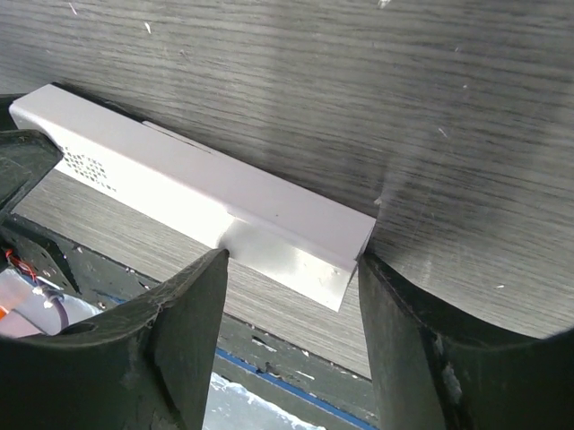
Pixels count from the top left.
<question>How far does the spot at (38, 55) lie from the point of view of this shot (centimeters)? Leave out the unit.</question>
<answer>17.0</answer>
<question>How far does the spot at (508, 100) lie from the point of view of this shot (centimeters)? Leave out the unit.</question>
<answer>8.9</answer>
<question>How far does the spot at (521, 112) lie from the point of view of this shot (centimeters)? Leave out the unit.</question>
<answer>8.9</answer>
<question>How far does the spot at (303, 104) lie from the point of view of this shot (centimeters)? Leave out the unit.</question>
<answer>11.8</answer>
<question>How far does the spot at (392, 314) lie from the point of view of this shot (centimeters)? Leave out the unit.</question>
<answer>9.2</answer>
<question>How far does the spot at (302, 256) lie from the point of view of this shot (centimeters)? Leave out the unit.</question>
<answer>12.7</answer>
